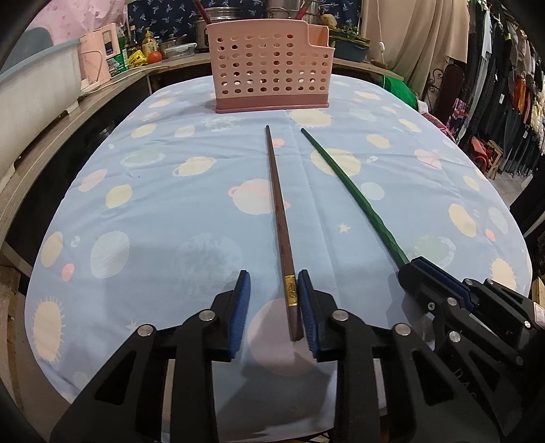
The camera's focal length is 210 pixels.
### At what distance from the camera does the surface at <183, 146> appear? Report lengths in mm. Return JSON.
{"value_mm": 225}

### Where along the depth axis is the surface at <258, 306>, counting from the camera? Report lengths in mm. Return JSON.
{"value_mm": 118}

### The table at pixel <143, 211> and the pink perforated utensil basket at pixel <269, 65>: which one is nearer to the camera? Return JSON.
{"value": "table"}

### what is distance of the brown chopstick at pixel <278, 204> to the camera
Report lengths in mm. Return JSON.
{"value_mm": 164}

